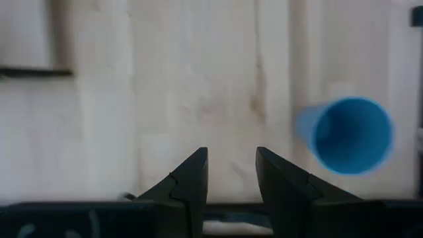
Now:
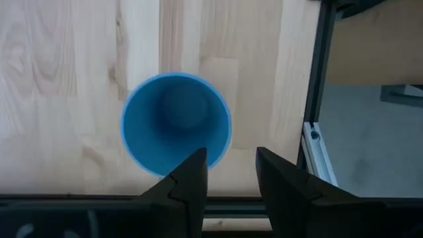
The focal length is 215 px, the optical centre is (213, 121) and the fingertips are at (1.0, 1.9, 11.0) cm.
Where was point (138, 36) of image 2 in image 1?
[273, 73]
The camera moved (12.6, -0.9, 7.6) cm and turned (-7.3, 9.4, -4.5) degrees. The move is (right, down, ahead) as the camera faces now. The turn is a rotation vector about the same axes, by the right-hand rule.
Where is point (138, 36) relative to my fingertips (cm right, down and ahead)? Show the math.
Same point in image 1: (273, 73)
Lens distortion: small
Without the rotation = (273, 73) rotated by (7.3, -9.4, 4.5) degrees = (242, 49)
Disparity in x = 242 − 138 = 104 px
Pixels from centre = 242 − 213 = 29 px
Depth = (focal length × move right − pixels from centre × move ahead) / disparity = (215 × 12.6 − 29 × 7.6) / 104 = (2709 − 220.4) / 104 = 2488.6 / 104 = 23.9 cm
Right of the camera ≈ -8.4 cm
Down from the camera ≈ -9.6 cm
From the fingertips = (right, down, depth) − fingertips = (-8.4, -9.6, 23.9) − (1.0, 1.9, 11.0) = (-9.4, -11.5, 12.9) cm
Would closing now pinch that exact spot? no
